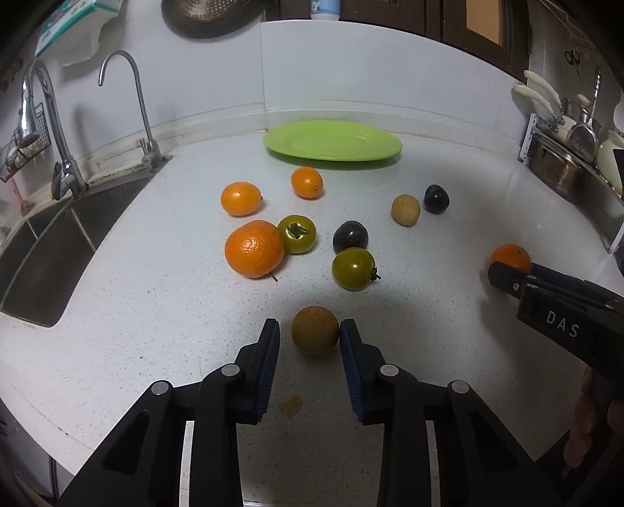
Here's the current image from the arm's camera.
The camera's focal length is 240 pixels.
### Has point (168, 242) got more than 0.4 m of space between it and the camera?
Nope.

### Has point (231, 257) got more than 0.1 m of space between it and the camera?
Yep.

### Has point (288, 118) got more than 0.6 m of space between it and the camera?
Nope.

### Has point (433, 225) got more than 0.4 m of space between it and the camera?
Nope.

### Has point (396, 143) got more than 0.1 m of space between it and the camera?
Yep.

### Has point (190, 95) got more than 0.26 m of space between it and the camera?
Yep.

